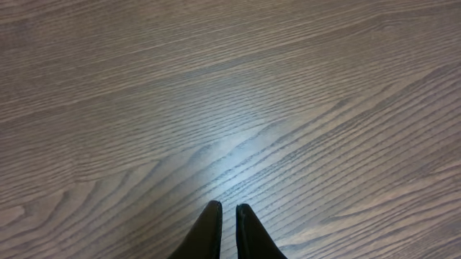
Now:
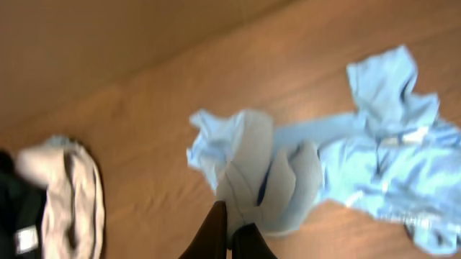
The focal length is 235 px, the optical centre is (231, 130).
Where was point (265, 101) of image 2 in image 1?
[264, 51]
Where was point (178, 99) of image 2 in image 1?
[131, 35]
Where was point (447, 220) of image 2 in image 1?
out of view
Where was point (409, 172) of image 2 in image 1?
out of view
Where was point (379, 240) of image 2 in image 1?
[419, 240]
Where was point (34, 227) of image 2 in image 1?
out of view
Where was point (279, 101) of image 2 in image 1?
[283, 53]
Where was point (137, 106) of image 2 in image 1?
[52, 37]
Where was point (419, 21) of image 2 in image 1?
out of view
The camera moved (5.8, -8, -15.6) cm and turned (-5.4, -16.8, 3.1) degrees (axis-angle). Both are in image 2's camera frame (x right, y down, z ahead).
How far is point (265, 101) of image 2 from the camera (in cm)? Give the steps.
Same point in image 1: (264, 51)
Lens distortion: small
Without the rotation = (264, 51) rotated by (5.4, 16.8, -3.1) degrees = (337, 13)
Disparity in y = 13 − 101 = -88 px
Pixels from centre = 13 − 130 = -117 px
Depth = (focal length × move down − pixels from centre × move ahead) / disparity = (235 × (-8) − (-117) × (-15.6)) / (-88) = (-1880 − 1825.2) / (-88) = -3705.2 / (-88) = 42.1 cm
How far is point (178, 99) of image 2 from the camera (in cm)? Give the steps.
Same point in image 1: (131, 35)
Lens distortion: small
Without the rotation = (131, 35) rotated by (5.4, 16.8, -3.1) degrees = (198, 21)
Disparity in y = 21 − 99 = -78 px
Pixels from centre = 21 − 130 = -109 px
Depth = (focal length × move down − pixels from centre × move ahead) / disparity = (235 × (-8) − (-109) × (-15.6)) / (-78) = (-1880 − 1700.4) / (-78) = -3580.4 / (-78) = 45.9 cm
